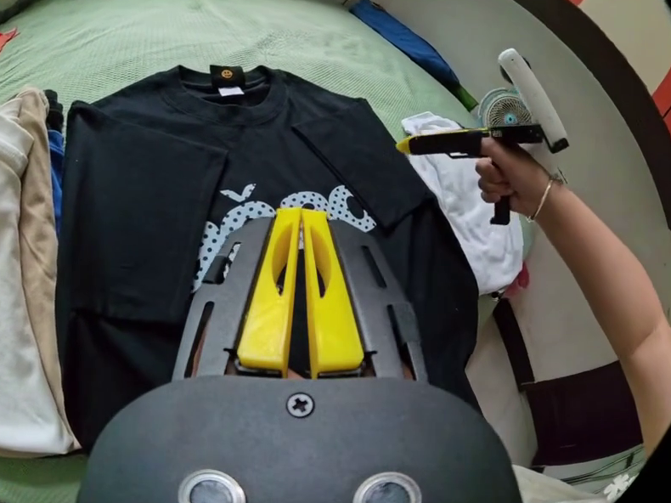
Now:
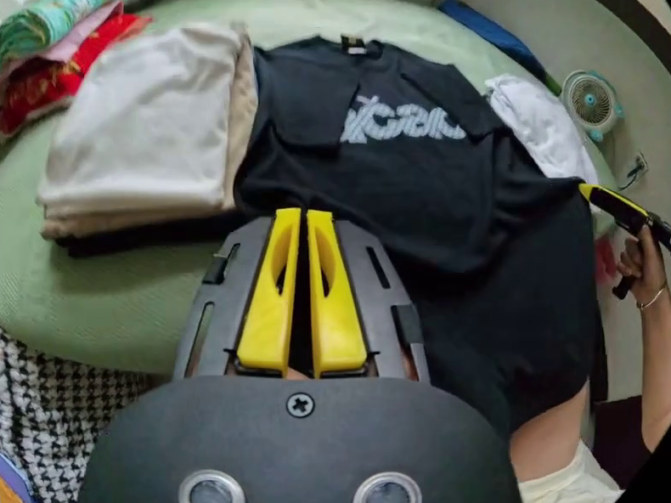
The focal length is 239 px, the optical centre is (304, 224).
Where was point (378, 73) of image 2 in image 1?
[259, 130]
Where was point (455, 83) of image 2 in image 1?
[365, 132]
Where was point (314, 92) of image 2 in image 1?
[155, 191]
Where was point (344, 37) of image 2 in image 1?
[216, 68]
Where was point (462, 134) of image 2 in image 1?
[371, 224]
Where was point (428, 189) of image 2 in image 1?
hidden
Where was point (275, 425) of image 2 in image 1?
on the gripper
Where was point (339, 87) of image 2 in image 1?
[195, 171]
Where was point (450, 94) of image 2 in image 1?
[357, 155]
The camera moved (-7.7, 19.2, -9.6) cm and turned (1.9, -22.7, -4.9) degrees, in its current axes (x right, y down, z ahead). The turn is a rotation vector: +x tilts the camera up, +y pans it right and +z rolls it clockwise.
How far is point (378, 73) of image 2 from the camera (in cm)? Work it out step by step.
Match in image 1: (259, 130)
Lens distortion: too large to triangulate
Estimated depth: about 43.7 cm
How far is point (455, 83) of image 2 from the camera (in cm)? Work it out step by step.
Match in image 1: (365, 132)
Lens distortion: too large to triangulate
Estimated depth: about 43.8 cm
